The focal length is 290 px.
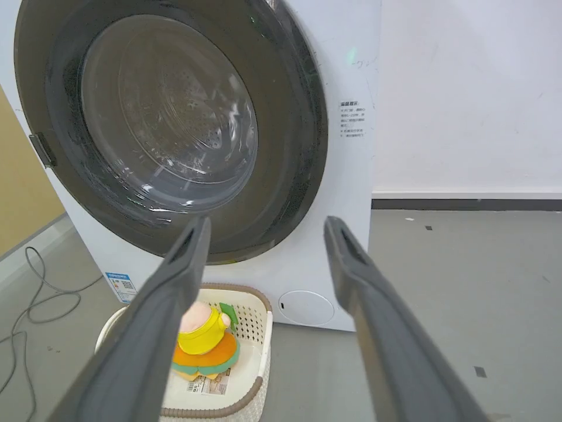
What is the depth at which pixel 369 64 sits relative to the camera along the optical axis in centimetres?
33.8

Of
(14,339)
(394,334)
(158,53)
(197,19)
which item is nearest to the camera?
(394,334)

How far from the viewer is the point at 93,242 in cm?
62.0

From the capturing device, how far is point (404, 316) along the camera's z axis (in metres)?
0.074

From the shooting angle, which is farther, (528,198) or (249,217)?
(528,198)

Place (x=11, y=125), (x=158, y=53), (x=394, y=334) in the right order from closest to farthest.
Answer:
1. (x=394, y=334)
2. (x=158, y=53)
3. (x=11, y=125)

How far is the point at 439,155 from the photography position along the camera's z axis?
2.910 ft

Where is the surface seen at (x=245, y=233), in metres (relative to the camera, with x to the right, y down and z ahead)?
(-0.059, 0.037, 0.474)

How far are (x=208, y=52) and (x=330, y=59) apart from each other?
0.551ft

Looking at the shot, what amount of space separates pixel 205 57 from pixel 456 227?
870 mm

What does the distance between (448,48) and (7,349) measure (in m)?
1.382

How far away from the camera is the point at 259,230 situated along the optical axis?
46.1 centimetres

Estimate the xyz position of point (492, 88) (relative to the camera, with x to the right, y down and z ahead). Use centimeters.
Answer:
(56.0, -32.5, 77.1)

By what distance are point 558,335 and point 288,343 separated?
55.3 cm

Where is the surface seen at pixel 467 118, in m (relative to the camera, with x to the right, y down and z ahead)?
(0.521, -0.260, 0.820)

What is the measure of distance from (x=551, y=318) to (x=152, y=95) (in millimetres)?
919

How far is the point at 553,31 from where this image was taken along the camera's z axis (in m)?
0.683

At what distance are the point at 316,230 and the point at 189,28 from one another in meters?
0.346

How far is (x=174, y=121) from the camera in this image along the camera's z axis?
486 millimetres

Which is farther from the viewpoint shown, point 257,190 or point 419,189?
point 419,189

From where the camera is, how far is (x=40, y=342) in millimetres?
687

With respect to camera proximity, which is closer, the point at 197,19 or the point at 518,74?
the point at 197,19

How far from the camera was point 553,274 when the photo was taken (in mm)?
724
